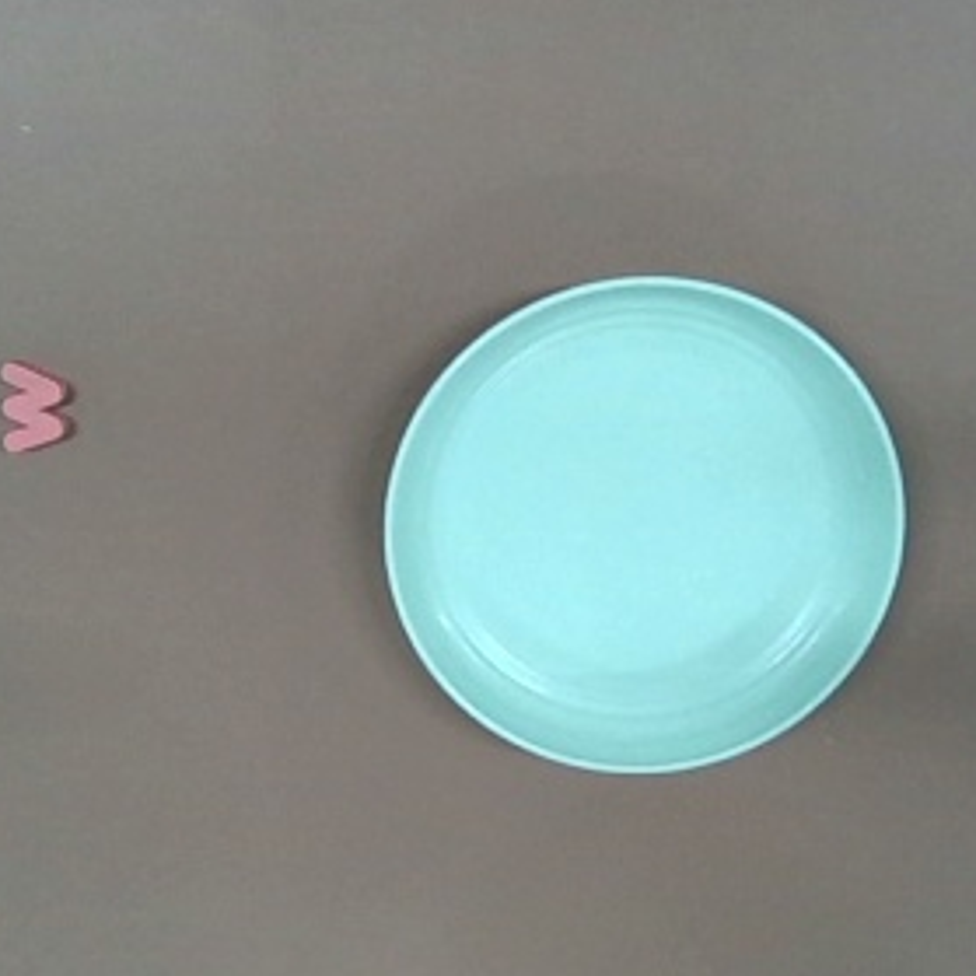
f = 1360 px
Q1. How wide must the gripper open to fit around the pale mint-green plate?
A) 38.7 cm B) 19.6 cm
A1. B

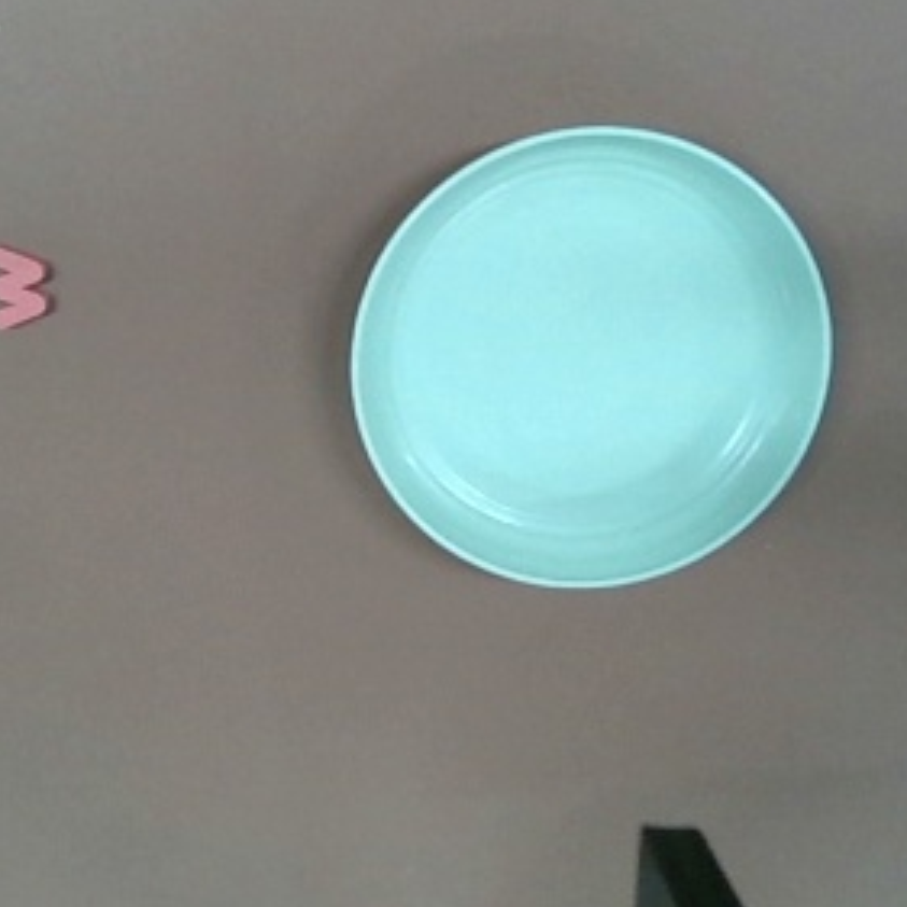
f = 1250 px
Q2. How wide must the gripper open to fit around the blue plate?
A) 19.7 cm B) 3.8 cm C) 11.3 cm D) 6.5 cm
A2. A

